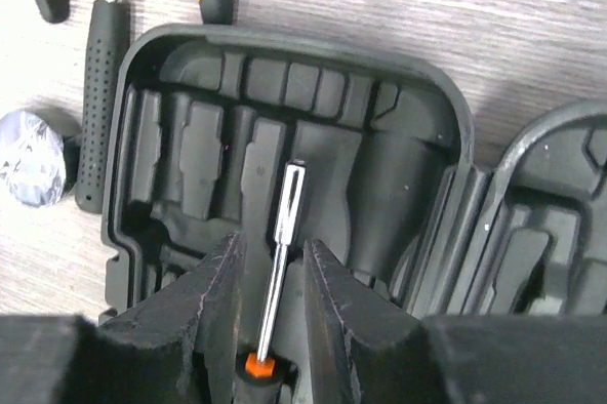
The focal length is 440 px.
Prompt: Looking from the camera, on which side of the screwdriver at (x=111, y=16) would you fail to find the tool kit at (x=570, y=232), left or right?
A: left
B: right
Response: A: left

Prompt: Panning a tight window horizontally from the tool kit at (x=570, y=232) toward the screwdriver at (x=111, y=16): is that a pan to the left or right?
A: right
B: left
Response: B: left

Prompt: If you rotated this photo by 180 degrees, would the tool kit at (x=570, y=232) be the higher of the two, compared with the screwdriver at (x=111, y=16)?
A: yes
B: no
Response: A: yes

